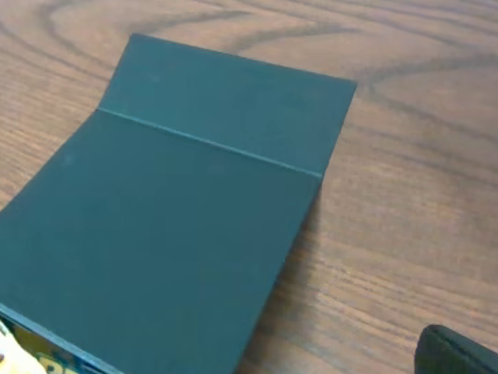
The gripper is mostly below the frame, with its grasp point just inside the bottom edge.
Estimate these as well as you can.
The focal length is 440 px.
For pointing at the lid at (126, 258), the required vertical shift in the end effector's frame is down.
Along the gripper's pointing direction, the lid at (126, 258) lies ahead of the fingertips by 17.6 cm.
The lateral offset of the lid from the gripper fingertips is 4.5 cm to the left.
